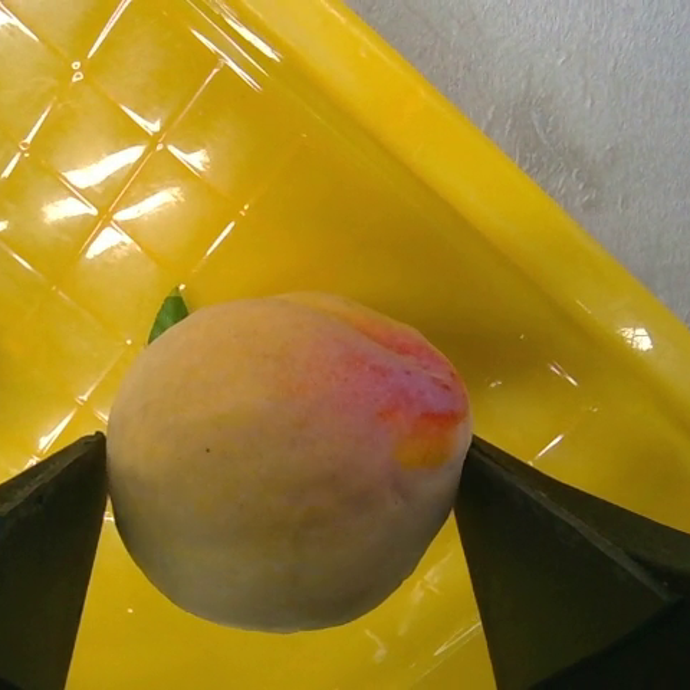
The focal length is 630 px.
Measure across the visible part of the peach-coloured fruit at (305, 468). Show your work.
True size: about 7.0 cm
Opposite edges: (114, 405), (446, 515)
Size in pixels = sqrt((446 - 114)^2 + (515 - 405)^2) = 350 px
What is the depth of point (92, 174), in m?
0.17
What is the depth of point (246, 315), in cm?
12.3
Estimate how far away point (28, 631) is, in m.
0.10
